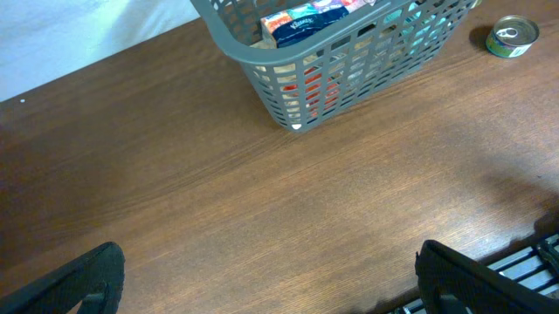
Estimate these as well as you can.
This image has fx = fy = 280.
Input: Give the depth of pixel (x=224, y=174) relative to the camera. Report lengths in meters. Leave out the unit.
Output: 0.541
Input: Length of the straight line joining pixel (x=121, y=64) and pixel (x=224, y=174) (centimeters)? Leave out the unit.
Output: 40.4
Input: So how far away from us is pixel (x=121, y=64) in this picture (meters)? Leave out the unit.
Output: 0.682
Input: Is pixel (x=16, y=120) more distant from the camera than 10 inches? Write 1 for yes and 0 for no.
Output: 1
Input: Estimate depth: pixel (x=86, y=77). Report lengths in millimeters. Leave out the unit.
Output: 684
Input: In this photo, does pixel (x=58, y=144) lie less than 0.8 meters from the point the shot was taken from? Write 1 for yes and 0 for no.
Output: 1
